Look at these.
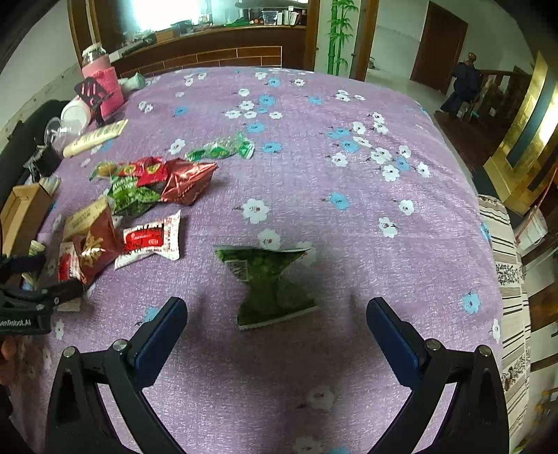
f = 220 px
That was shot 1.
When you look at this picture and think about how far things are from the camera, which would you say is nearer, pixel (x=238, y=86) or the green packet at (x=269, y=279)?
It's the green packet at (x=269, y=279).
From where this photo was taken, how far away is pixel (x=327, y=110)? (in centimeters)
Around 25.9 cm.
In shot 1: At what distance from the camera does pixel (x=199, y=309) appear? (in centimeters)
Roughly 13.5 cm.
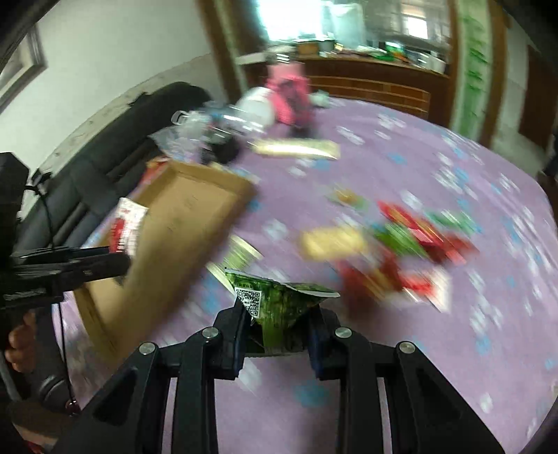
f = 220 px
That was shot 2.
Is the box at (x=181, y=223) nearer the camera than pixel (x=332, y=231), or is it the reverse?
Pixel (x=332, y=231).
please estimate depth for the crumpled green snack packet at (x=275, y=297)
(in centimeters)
The depth is 9.2 cm.
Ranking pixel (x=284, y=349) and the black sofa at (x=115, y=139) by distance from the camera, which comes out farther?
The black sofa at (x=115, y=139) is farther.
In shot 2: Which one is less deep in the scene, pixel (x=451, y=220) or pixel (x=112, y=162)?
Pixel (x=451, y=220), by the look of it.
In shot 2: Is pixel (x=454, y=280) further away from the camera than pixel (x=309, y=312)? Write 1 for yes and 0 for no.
1
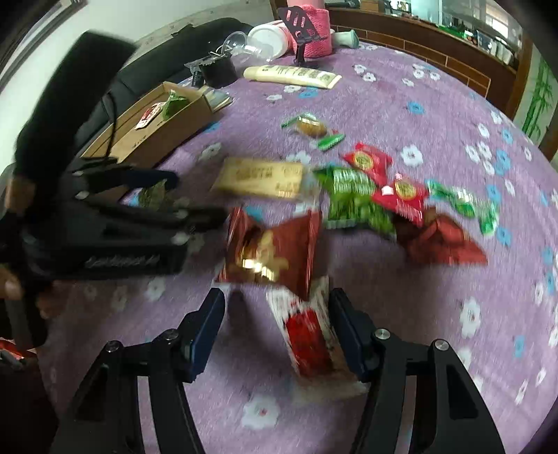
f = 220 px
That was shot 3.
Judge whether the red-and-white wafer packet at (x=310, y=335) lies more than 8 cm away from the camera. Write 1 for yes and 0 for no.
1
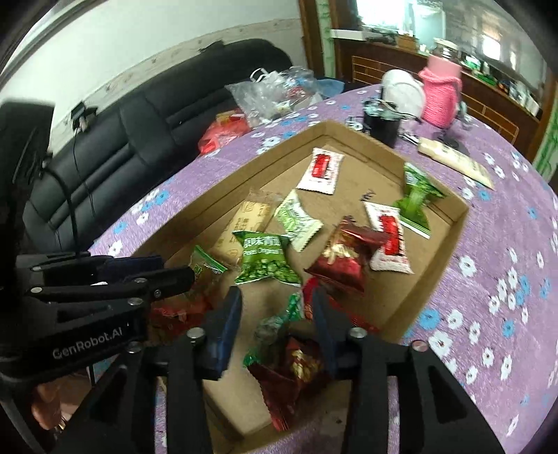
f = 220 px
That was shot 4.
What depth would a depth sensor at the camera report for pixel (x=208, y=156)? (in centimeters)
30.8 cm or so.
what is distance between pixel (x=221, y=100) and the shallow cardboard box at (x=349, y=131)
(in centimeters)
Somewhere around 94.7 cm.
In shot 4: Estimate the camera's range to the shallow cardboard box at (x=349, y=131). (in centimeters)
The depth is 22.5 cm.
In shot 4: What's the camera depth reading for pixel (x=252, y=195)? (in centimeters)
23.0 cm or so.
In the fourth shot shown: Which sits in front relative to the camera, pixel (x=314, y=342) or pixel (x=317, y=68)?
Pixel (x=314, y=342) is nearer.
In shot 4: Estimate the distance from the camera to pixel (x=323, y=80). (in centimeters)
Maybe 94.2 cm.
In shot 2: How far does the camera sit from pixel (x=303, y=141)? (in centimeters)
Its depth is about 34.7 cm.
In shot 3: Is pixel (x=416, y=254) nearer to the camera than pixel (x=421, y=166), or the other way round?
Pixel (x=416, y=254) sits closer.
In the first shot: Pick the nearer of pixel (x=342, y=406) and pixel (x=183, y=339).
Closer: pixel (x=342, y=406)
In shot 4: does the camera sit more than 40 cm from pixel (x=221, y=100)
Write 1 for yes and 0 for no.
1
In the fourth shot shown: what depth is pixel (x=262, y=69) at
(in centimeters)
Close to 92.9 cm.
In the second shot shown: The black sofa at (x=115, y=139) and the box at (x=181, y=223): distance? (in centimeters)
The distance is about 107.9 cm.
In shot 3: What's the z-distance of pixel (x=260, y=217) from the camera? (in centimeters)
That's 15.5 cm.
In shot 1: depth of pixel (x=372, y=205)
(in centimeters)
18.1 cm, roughly.
